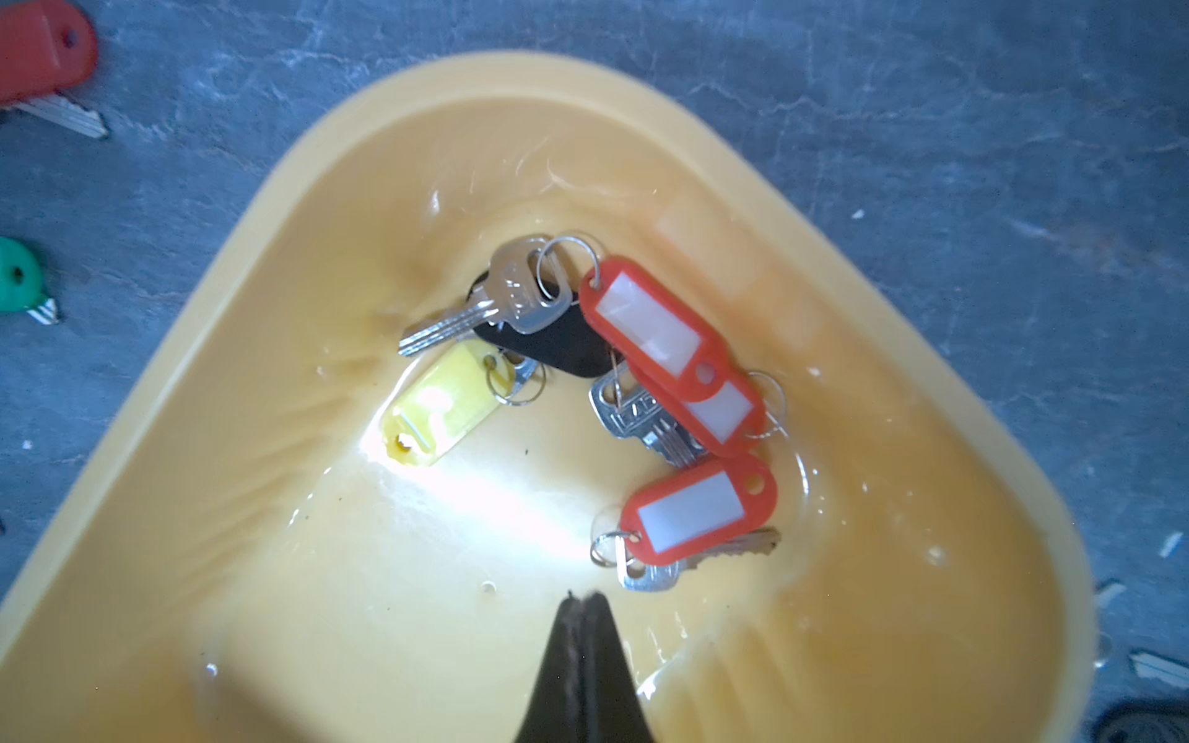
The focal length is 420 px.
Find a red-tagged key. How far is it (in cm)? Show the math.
Pixel: (716, 501)
Opposite edges: (640, 533), (773, 477)
Size in the image = sqrt((773 - 640)**2 + (533 - 477)**2) = 144 px
True size ~ 4.3 cm
Distance from the camera = focal length * true size / size in the image = 420 * 4.3 / 144 = 12.5 cm
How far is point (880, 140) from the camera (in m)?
0.119
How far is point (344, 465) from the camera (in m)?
0.137
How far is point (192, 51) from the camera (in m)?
0.123
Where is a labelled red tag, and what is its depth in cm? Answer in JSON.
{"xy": [728, 416], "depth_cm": 12.1}
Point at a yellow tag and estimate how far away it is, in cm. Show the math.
Pixel: (448, 400)
Opposite edges: (389, 454), (501, 353)
Size in the image = sqrt((501 - 389)**2 + (454 - 353)**2) = 151 px
True size ~ 4.9 cm
Distance from the camera = focal length * true size / size in the image = 420 * 4.9 / 151 = 13.6 cm
